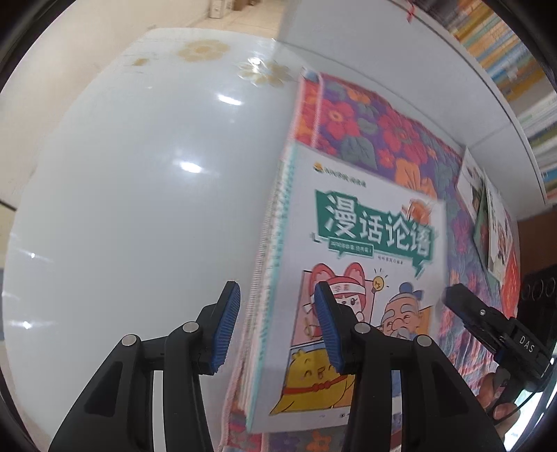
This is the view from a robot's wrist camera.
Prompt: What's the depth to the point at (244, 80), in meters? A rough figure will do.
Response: Roughly 0.23 meters from the viewpoint.

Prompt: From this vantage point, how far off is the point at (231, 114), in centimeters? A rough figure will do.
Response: I'd say 21 centimeters.

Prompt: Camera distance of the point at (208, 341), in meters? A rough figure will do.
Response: That's 0.07 meters.

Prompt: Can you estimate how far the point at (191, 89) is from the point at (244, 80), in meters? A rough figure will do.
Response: Around 0.07 meters, point to point.

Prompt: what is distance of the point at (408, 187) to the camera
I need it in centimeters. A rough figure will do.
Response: Roughly 23 centimeters.

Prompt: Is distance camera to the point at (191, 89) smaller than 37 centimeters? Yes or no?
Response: yes

